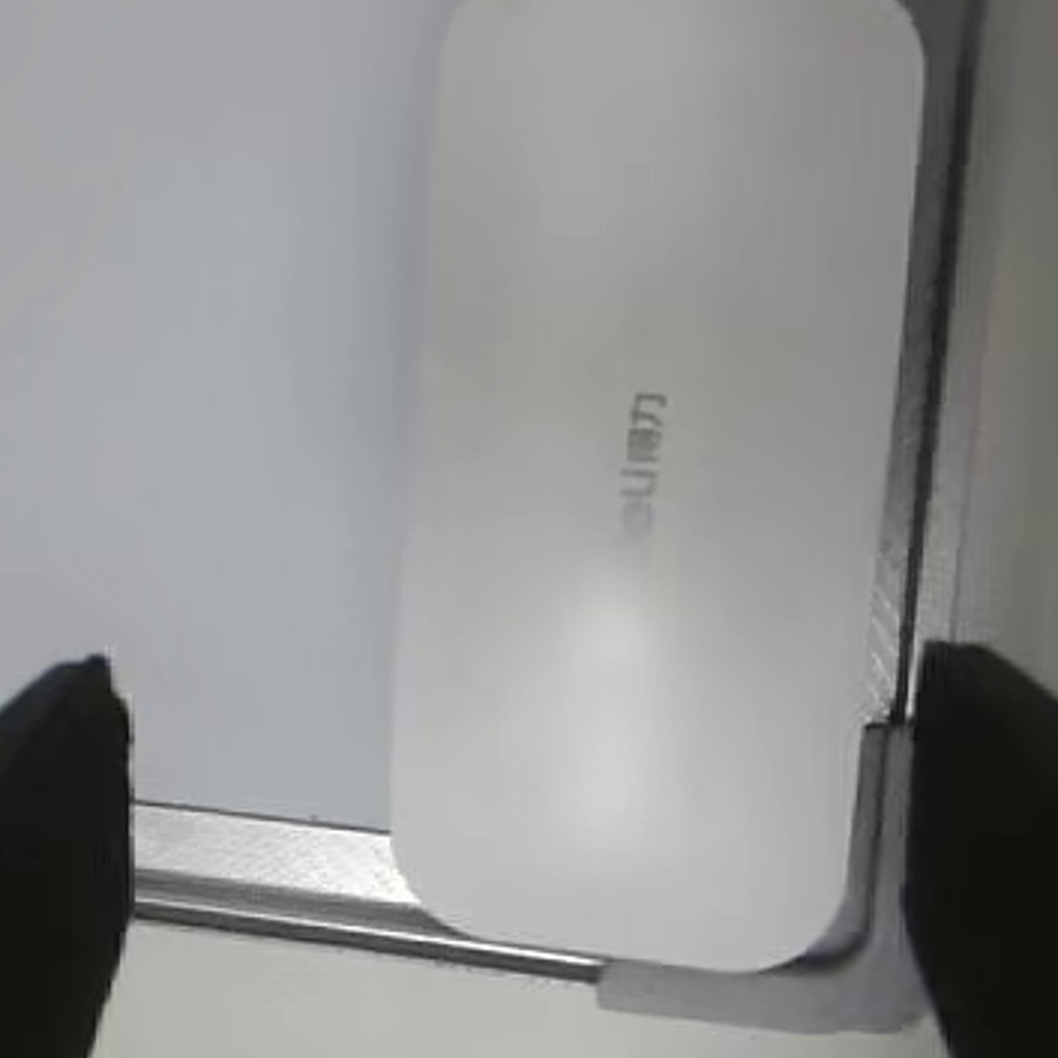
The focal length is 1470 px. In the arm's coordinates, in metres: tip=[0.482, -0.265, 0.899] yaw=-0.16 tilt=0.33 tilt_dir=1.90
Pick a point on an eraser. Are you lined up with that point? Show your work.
Eraser: pixel (648, 457)
Spot straight below the gripper: (592, 553)
Gap right in the image ~ 0.007 m
Gap up in the image ~ 0.013 m
Image right, in the arm's axes = (cos(yaw), sin(yaw)) = (cos(-0.16), sin(-0.16)) = (0.987, -0.159)
Image up, in the arm's axes = (-sin(yaw), cos(yaw)) = (0.159, 0.987)
Move = gap right * image right + gap up * image up = 0.007 * (0.987, -0.159) + 0.013 * (0.159, 0.987) = (0.009, 0.012) m
Target = tip + move = (0.482, -0.265) + (0.009, 0.012) = (0.491, -0.253) m
Length of the move = sqrt(0.009**2 + 0.012**2) = 0.015 m
Lined up (within 0.02 m)? 0.015 < 0.02, so yes
